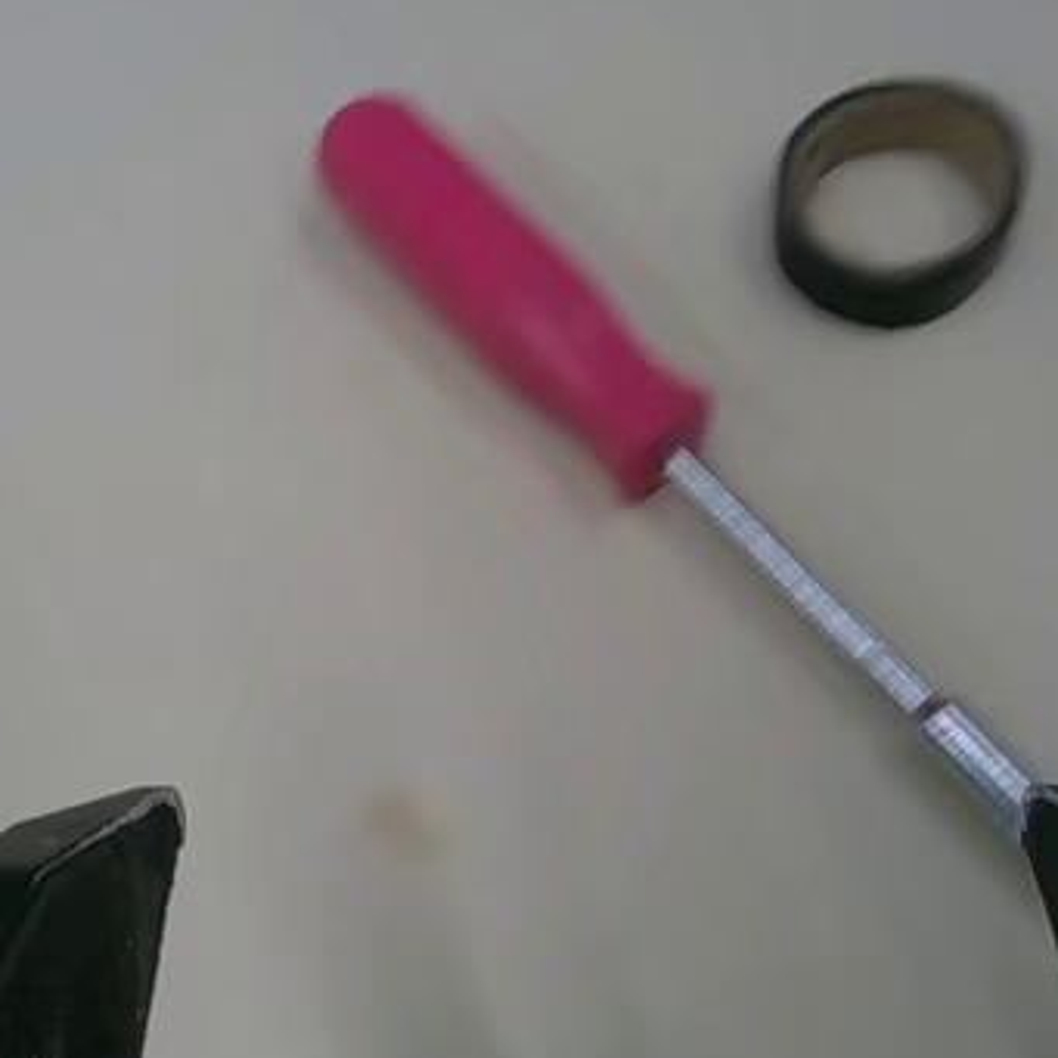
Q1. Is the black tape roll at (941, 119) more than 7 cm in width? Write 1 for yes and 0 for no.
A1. 0

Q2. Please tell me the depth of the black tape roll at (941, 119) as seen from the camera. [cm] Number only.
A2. 19.6

